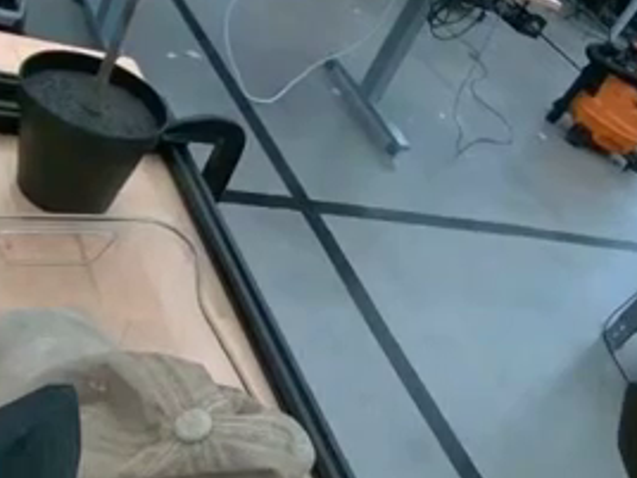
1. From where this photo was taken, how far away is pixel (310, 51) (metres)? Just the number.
3.435
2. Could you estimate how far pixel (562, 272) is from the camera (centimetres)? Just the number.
289.7
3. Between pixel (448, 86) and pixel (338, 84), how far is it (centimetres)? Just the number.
82.7
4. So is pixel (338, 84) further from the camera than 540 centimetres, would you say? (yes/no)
no
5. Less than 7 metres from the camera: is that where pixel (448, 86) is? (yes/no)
yes
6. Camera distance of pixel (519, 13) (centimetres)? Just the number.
305.5
